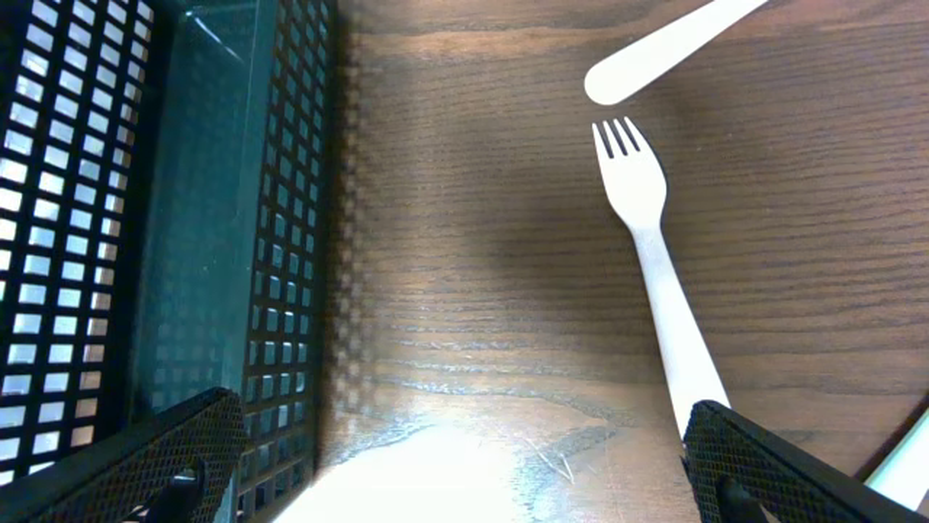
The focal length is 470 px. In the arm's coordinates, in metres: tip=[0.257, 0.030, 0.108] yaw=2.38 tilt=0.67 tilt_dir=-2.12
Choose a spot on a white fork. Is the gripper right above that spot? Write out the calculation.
White fork: at (653, 247)
Where the gripper would land: (504, 396)
Offset right in the image ≈ 0.068 m
Offset up in the image ≈ 0.065 m
Image right, in the arm's axes = (cos(yaw), sin(yaw)) = (cos(2.38), sin(2.38)) = (-0.724, 0.690)
Image up, in the arm's axes = (-sin(yaw), cos(yaw)) = (-0.690, -0.724)
Move = offset right × image right + offset up × image up = 0.068 × (-0.724, 0.690) + 0.065 × (-0.690, -0.724) = (-0.094, 0.000) m
New position = tip + move = (0.257, 0.030) + (-0.094, 0.000) = (0.163, 0.030) m
Distance to move = √((-0.094)² + 0.000²) = 0.094 m
Lined up (within 0.02 m)? 0.094 ≥ 0.02, so no
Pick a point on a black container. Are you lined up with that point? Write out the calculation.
Black container: at (145, 218)
Where the gripper would land: (504, 396)
Offset right in the image ≈ -0.187 m
Offset up in the image ≈ 0.088 m
Image right, in the arm's axes = (cos(yaw), sin(yaw)) = (cos(2.38), sin(2.38)) = (-0.724, 0.690)
Image up, in the arm's axes = (-sin(yaw), cos(yaw)) = (-0.690, -0.724)
Move = offset right × image right + offset up × image up = -0.187 × (-0.724, 0.690) + 0.088 × (-0.690, -0.724) = (0.075, -0.193) m
New position = tip + move = (0.257, 0.030) + (0.075, -0.193) = (0.332, -0.163) m
Distance to move = √(0.075² + (-0.193)²) = 0.207 m
Lined up (within 0.02 m)? 0.207 ≥ 0.02, so no
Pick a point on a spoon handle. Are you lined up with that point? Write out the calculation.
Spoon handle: at (668, 51)
Where the gripper would land: (504, 396)
Offset right in the image ≈ 0.082 m
Offset up in the image ≈ 0.161 m
Image right, in the arm's axes = (cos(yaw), sin(yaw)) = (cos(2.38), sin(2.38)) = (-0.724, 0.690)
Image up, in the arm's axes = (-sin(yaw), cos(yaw)) = (-0.690, -0.724)
Move = offset right × image right + offset up × image up = 0.082 × (-0.724, 0.690) + 0.161 × (-0.690, -0.724) = (-0.170, -0.060) m
New position = tip + move = (0.257, 0.030) + (-0.170, -0.060) = (0.087, -0.030) m
Distance to move = √((-0.170)² + (-0.060)²) = 0.180 m
Lined up (within 0.02 m)? 0.180 ≥ 0.02, so no
